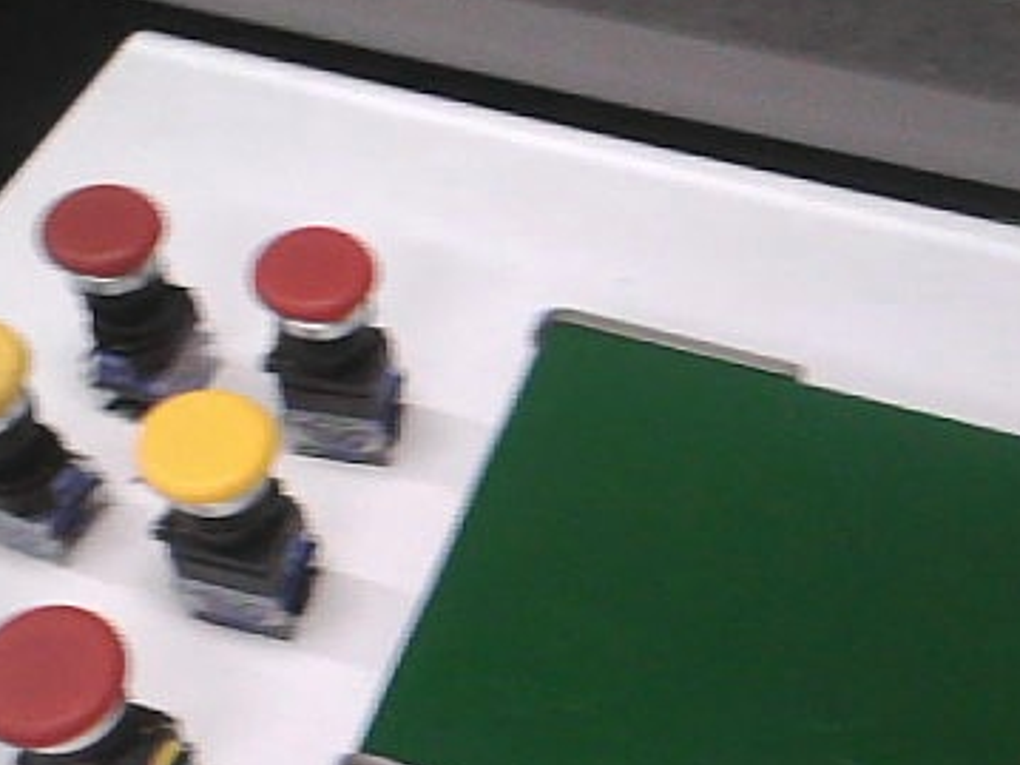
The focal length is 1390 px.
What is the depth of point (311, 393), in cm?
44.9
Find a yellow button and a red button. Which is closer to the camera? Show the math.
Yellow button: at (211, 445), depth ≈ 38.6 cm
Red button: at (103, 231), depth ≈ 44.6 cm
Comparison: 38.6 < 44.6
Closer: yellow button
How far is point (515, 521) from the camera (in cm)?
36.7
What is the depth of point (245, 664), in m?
0.412
